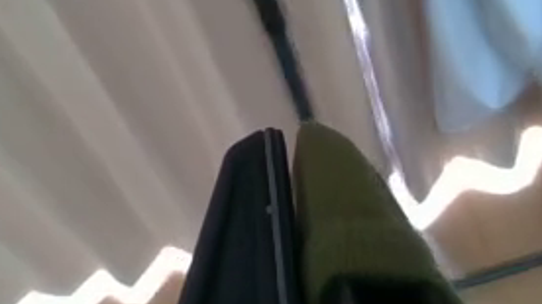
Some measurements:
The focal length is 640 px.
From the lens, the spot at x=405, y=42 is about 1.02 m away.
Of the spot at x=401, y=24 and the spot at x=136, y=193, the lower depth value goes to the spot at x=401, y=24.
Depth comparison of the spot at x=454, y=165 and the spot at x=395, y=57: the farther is the spot at x=454, y=165.
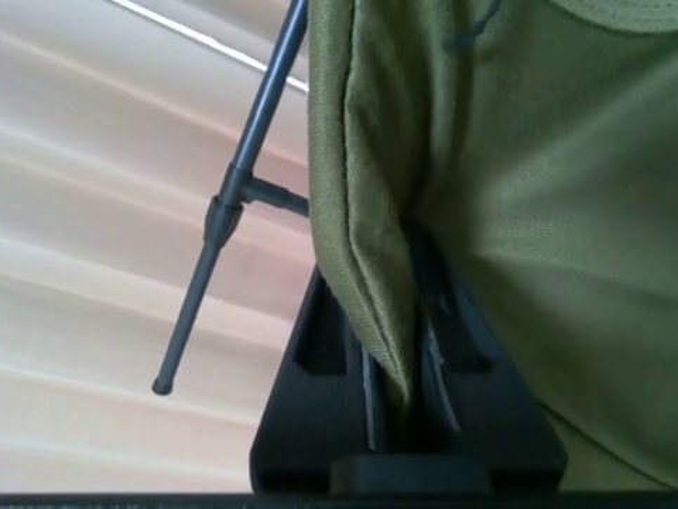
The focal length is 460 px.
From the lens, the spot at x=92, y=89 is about 0.68 m away.
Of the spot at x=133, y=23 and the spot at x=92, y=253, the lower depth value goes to the spot at x=133, y=23.
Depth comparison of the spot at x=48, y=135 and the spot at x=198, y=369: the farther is the spot at x=198, y=369.
